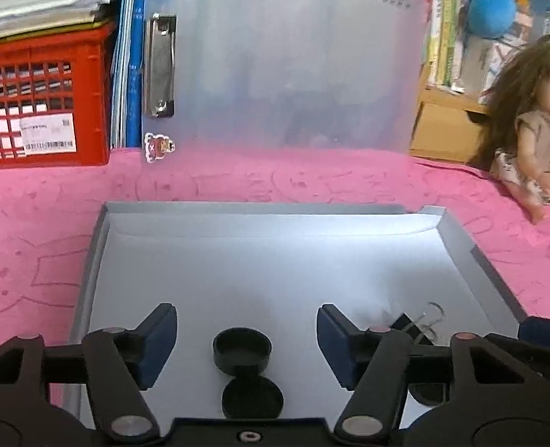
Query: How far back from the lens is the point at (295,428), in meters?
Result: 0.062
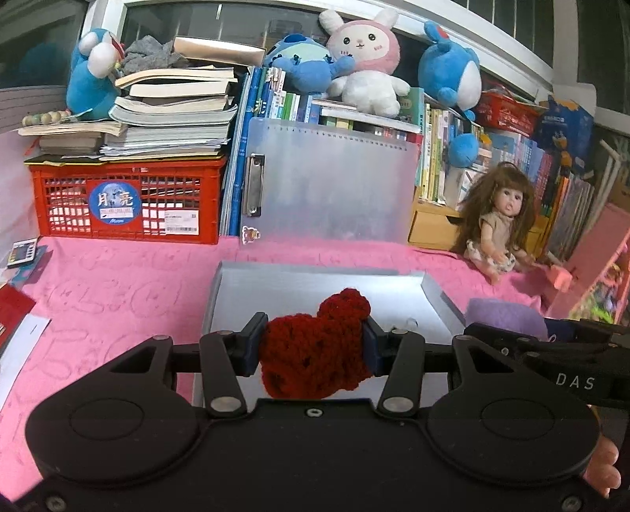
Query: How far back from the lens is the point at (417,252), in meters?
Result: 0.567
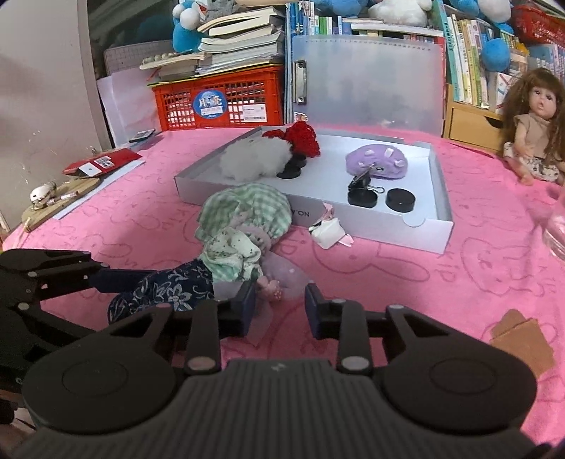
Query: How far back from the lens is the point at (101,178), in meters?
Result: 0.429
